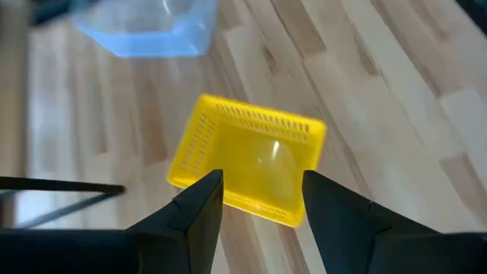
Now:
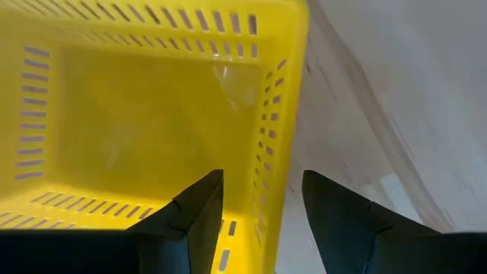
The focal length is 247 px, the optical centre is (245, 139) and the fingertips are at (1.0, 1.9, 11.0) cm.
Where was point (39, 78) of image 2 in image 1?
[210, 133]
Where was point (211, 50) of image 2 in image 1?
[286, 135]
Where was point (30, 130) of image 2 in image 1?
[200, 155]
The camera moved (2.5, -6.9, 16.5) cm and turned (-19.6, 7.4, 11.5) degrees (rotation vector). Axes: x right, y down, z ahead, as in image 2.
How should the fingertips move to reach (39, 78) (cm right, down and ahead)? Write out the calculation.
Match in image 1: (210, 133)
Lens distortion: small
With the camera's turn undone = (210, 133) rotated by (19.6, -7.4, -11.5) degrees = (163, 55)
Parallax in x = 163 − 39 = 124 px
Pixels from centre = 163 − 245 = -82 px
Depth = (focal length × move right − pixels from centre × move ahead) / parallax = (247 × 2.5 − (-82) × 16.5) / 124 = (617.5 − (-1353)) / 124 = 1970.5 / 124 = 15.9 cm
Right of the camera ≈ -13.5 cm
Down from the camera ≈ -3.9 cm
Offset = (right, down, depth) − fingertips = (-13.5, -3.9, 15.9) − (1.0, 1.9, 11.0) = (-14.5, -5.8, 4.9) cm
Is that point where the fingertips would close? no
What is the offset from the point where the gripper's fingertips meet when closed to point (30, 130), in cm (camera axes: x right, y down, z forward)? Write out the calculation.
Match in image 1: (200, 155)
Lens distortion: small
With the camera's turn undone = (200, 155) rotated by (19.6, -7.4, -11.5) degrees = (160, 81)
Parallax in x = 160 − 30 = 130 px
Pixels from centre = 160 − 245 = -85 px
Depth = (focal length × move right − pixels from centre × move ahead) / parallax = (247 × 2.5 − (-85) × 16.5) / 130 = (617.5 − (-1402.5)) / 130 = 2020 / 130 = 15.5 cm
Right of the camera = (x − centre x) × depth / focal length = (30 − 245) × 15.5 / 247 = -13.5 cm
Down from the camera = (y − centre y) × depth / focal length = (130 − 139) × 15.5 / 247 = -0.6 cm
Offset = (right, down, depth) − fingertips = (-13.5, -0.6, 15.5) − (1.0, 1.9, 11.0) = (-14.5, -2.5, 4.5) cm
Is that point where the fingertips would close? no
